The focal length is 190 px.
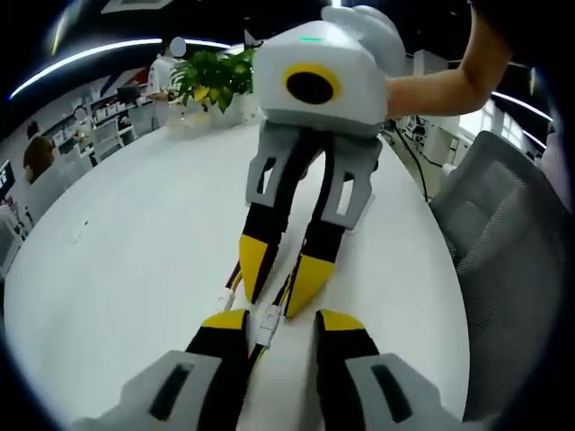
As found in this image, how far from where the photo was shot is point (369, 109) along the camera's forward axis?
7.9 cm

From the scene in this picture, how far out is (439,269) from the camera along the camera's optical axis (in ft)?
0.517

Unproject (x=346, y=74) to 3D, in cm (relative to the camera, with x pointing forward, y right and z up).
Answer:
(6.4, 2.8, 6.8)

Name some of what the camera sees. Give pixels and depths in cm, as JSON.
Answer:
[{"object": "small white plastic connector", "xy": [267, 325], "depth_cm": 12.8}, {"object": "round white counter", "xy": [135, 251], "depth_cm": 17.6}]

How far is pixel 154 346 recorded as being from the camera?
4.03 inches

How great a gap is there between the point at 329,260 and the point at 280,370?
0.279ft

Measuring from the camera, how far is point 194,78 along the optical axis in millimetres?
436

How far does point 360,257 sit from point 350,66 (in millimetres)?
165

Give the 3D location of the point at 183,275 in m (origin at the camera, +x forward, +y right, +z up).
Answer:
(0.160, -0.099, -0.051)

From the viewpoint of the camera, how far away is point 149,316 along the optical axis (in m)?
0.122

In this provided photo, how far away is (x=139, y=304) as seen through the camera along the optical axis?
128mm

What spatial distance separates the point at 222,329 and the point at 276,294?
0.239ft

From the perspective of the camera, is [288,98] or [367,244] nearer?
[288,98]

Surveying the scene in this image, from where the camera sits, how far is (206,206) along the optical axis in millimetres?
240

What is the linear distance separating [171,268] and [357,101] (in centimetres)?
20.6

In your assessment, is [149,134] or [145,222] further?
[149,134]

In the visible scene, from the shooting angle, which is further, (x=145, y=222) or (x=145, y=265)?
(x=145, y=222)

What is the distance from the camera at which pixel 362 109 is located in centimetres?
8.0
